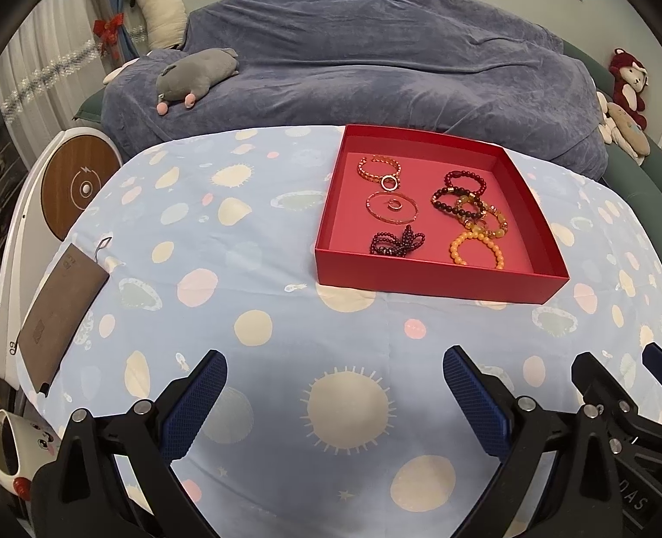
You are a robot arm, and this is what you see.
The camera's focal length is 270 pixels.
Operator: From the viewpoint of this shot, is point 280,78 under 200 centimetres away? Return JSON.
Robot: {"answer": true}
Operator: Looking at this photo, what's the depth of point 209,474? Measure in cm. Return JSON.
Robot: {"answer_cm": 14.5}
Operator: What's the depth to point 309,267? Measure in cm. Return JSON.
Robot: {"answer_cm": 25.3}
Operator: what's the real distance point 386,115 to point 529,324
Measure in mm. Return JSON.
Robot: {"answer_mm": 765}
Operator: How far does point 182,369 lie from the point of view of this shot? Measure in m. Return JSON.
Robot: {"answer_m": 0.196}
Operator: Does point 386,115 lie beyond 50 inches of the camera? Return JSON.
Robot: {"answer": false}
